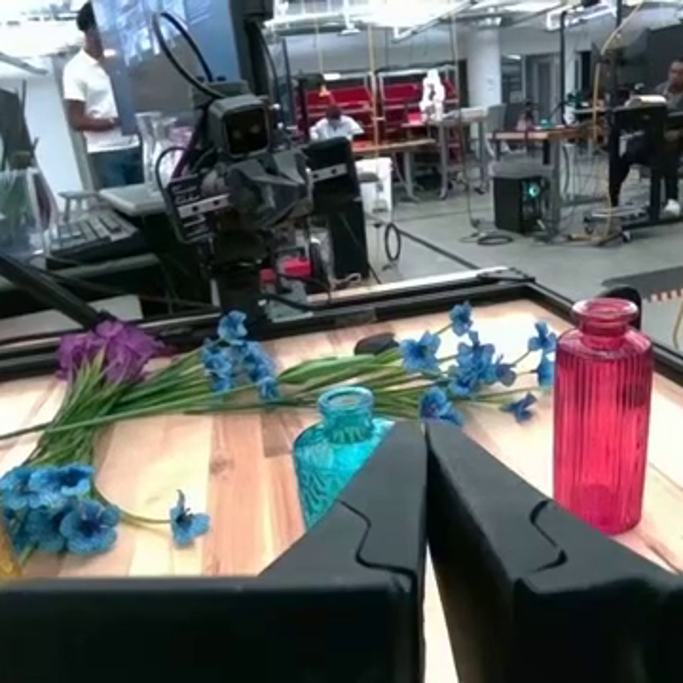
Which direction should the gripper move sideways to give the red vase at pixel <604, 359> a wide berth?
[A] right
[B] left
[B]
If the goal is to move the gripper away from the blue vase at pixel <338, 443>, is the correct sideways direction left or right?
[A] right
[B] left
[A]
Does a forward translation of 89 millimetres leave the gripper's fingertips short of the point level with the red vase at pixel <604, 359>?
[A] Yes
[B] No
[A]
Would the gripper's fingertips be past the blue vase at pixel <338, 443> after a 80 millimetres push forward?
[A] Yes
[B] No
[B]
